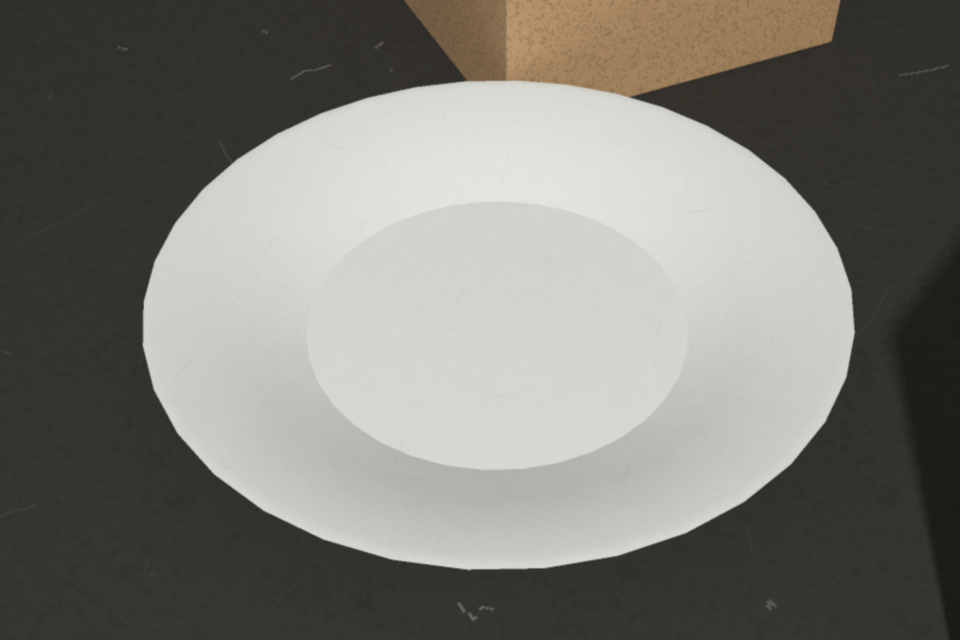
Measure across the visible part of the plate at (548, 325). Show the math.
True size ≈ 16.2 cm
Edge pixels: (144, 325), (853, 325)
Size in the image = 853 - 144 = 709 px
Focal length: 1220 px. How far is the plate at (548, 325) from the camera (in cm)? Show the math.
Distance = focal length * true size / size in the image = 1220 * 16.2 / 709 = 27.9 cm
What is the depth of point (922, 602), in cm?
24.7
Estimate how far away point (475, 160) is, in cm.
34.0
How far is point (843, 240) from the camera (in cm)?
32.8
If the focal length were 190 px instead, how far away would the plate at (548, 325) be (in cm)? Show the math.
Distance = focal length * true size / size in the image = 190 * 16.2 / 709 = 4.3 cm
